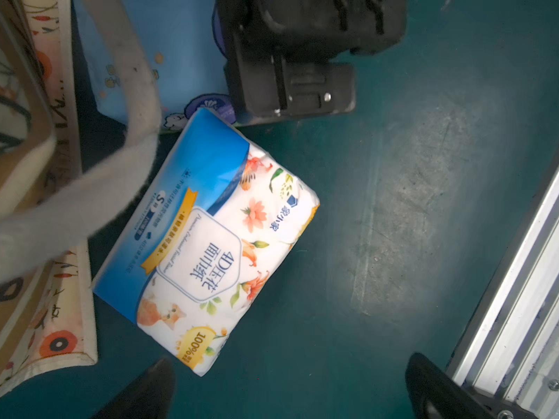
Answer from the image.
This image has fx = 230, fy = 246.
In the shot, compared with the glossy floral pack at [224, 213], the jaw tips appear lower.
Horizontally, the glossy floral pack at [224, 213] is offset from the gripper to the left.
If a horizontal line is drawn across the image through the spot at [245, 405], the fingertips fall above it.
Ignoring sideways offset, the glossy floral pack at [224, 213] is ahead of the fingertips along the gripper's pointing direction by 5.1 cm.
